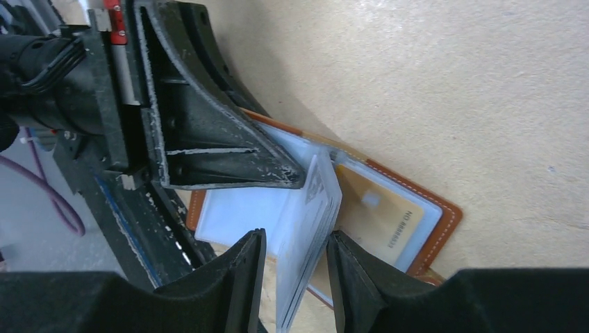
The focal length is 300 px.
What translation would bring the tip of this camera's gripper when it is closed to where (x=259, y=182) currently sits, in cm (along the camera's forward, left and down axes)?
(3.3, 2.2, -1.9)

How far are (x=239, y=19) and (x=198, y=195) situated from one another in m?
0.125

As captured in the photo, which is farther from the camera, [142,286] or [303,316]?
[142,286]

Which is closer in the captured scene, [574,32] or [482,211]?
[574,32]

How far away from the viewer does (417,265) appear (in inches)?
6.45

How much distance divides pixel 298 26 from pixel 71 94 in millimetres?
133

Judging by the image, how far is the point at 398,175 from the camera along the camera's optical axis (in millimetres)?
168

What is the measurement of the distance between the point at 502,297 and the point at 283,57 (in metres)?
0.187

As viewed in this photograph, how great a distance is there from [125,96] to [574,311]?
174 mm

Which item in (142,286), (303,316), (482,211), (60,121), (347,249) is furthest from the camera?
(142,286)

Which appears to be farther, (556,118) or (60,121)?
(60,121)

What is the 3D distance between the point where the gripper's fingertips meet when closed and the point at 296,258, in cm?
2.1

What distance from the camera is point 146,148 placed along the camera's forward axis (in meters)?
0.168

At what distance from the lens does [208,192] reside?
196mm

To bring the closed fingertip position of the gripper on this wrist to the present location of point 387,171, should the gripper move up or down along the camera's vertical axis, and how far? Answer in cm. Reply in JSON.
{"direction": "up", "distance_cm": 2.6}

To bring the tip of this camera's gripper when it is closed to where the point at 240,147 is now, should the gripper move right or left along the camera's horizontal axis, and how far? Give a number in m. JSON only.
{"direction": "left", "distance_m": 0.032}

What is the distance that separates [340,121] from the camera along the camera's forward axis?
0.182m

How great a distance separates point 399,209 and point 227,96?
0.113 m

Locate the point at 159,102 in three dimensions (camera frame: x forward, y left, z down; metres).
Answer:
(0.154, 0.072, -0.035)

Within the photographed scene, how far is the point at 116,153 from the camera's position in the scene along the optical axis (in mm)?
158

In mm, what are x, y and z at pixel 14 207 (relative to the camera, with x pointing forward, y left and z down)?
(515, 494, 64)

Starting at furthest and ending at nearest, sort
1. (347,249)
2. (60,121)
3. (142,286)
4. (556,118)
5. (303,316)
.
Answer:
(142,286) → (303,316) → (60,121) → (556,118) → (347,249)

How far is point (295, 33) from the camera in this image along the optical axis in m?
0.187

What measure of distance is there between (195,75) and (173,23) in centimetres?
2.6

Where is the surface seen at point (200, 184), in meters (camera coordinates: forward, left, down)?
(0.177, 0.059, 0.008)

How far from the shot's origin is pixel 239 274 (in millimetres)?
84

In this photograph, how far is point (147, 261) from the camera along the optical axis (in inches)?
12.45
